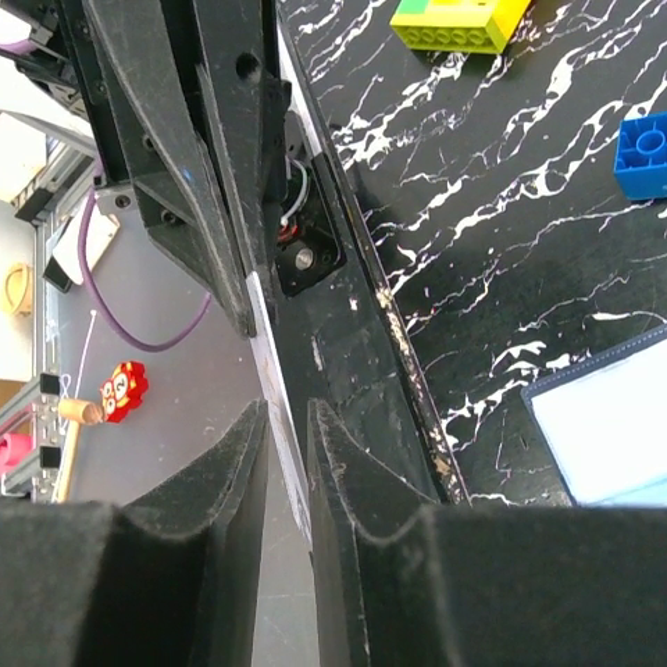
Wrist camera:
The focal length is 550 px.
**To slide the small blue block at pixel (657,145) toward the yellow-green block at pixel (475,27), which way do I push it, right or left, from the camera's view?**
left

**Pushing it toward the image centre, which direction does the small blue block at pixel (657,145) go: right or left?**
left

